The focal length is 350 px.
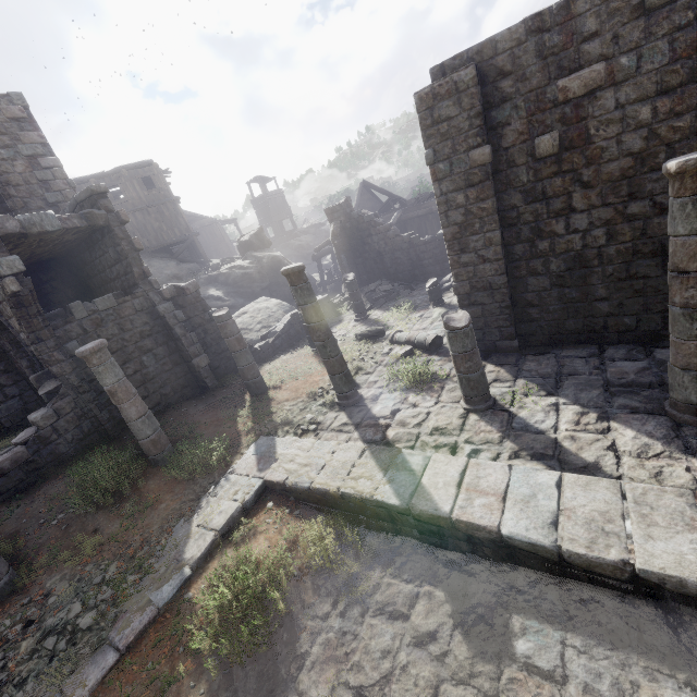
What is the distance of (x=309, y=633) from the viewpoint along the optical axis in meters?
4.83

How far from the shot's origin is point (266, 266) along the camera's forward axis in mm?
24453

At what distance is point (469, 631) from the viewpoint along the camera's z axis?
4223mm

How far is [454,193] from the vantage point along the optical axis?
26.6 ft

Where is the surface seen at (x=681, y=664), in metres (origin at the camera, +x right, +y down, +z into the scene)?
(3.26, 3.10, 3.42)

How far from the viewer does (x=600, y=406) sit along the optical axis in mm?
6535

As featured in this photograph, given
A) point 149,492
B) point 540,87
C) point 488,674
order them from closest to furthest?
point 488,674 → point 540,87 → point 149,492

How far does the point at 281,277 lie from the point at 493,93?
19.3m

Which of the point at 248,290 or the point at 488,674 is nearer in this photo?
the point at 488,674

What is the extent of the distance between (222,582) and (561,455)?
19.5ft

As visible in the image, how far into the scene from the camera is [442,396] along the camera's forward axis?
8.45 meters

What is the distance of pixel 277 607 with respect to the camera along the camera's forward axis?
529cm

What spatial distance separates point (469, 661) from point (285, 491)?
419 cm

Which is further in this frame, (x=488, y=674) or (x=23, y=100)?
(x=23, y=100)

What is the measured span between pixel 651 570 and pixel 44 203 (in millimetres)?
18986

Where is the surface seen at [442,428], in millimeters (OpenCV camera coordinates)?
(1994, 1694, 7375)

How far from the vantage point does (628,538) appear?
4047 millimetres

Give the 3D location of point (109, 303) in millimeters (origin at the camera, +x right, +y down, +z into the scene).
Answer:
(-7122, -1347, 10383)

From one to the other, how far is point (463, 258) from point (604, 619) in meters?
7.18

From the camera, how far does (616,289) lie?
25.4ft

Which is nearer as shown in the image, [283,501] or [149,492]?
[283,501]

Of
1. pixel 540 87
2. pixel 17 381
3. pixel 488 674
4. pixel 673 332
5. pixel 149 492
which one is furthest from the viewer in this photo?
pixel 17 381

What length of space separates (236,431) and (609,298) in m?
9.67
